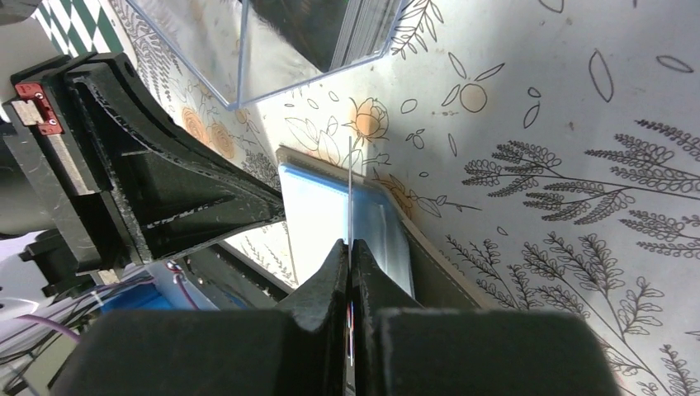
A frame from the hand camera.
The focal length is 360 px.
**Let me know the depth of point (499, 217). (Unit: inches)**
5 in

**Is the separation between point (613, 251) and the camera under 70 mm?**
no

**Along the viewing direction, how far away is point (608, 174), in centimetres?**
10 cm

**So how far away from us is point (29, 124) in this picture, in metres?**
0.14 m

